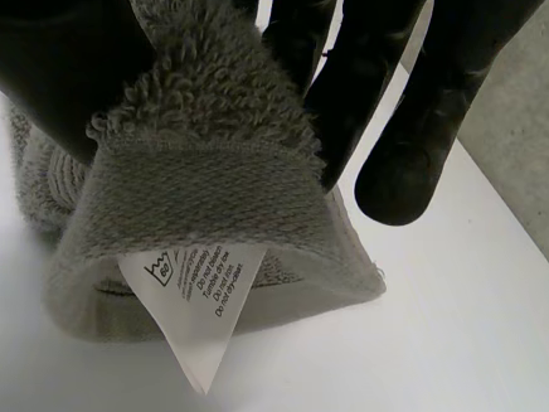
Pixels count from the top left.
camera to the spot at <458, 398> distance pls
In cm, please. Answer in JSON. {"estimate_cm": 40.5}
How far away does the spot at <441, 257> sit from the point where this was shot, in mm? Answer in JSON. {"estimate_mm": 487}
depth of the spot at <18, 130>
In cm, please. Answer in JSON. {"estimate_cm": 31.5}
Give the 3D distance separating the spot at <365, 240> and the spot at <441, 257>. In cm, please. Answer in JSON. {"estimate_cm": 9.1}
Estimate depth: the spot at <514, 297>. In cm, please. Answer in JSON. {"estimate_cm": 52.0}
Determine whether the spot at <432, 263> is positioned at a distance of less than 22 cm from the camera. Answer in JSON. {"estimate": false}
